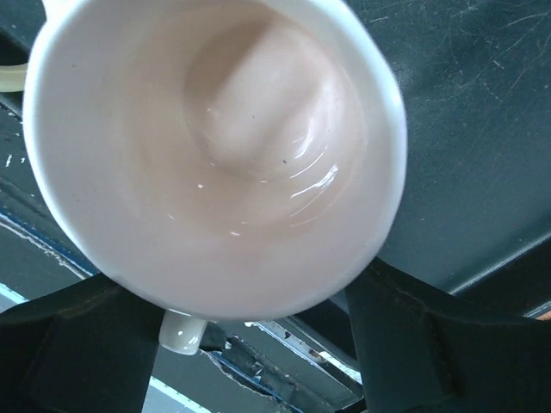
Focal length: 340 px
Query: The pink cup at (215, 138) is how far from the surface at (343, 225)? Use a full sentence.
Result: The distance of the surface at (343, 225) from the pink cup at (215, 138) is about 6.4cm.
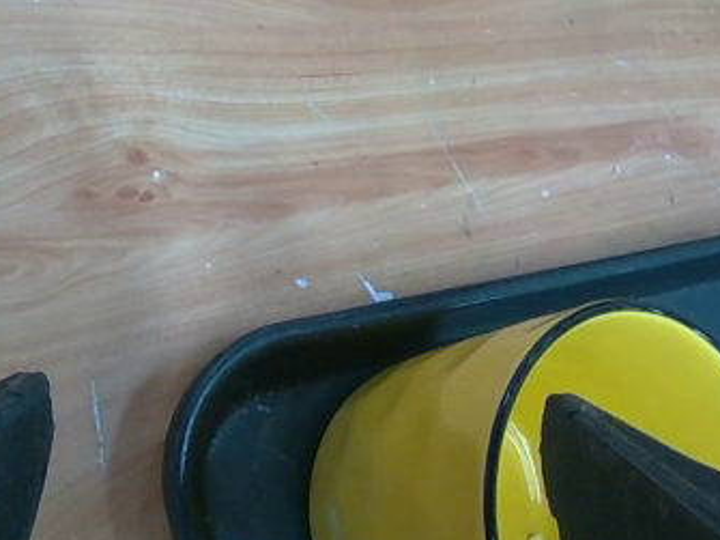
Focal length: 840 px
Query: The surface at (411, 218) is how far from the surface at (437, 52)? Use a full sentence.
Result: The distance of the surface at (437, 52) from the surface at (411, 218) is about 6.2cm.
